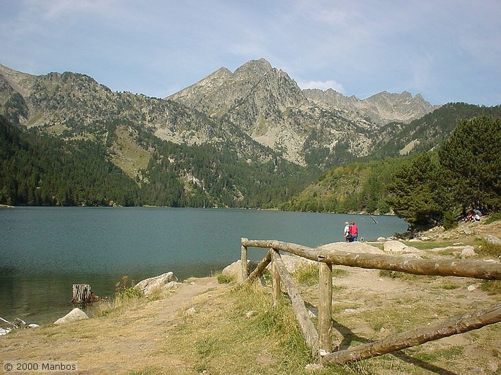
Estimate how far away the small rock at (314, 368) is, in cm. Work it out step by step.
Edges: (304, 368), (322, 367)
True size ~ 26.1 cm
Apparent size = sqrt((322 - 304)**2 + (368 - 367)**2) = 18 px
Focal length ~ 360 px
Distance from the camera = focal length * true size / apparent size = 360 * 26.1 / 18 = 522.0 cm
